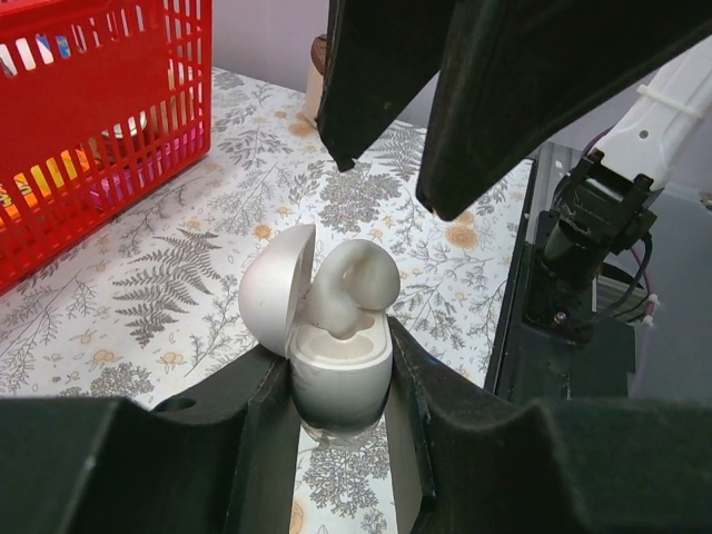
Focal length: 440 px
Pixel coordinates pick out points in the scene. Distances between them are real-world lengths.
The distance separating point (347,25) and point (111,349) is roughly 37.5 cm.
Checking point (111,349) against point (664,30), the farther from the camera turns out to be point (111,349).
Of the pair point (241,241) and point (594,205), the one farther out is point (241,241).
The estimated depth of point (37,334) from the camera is 39.1 cm.
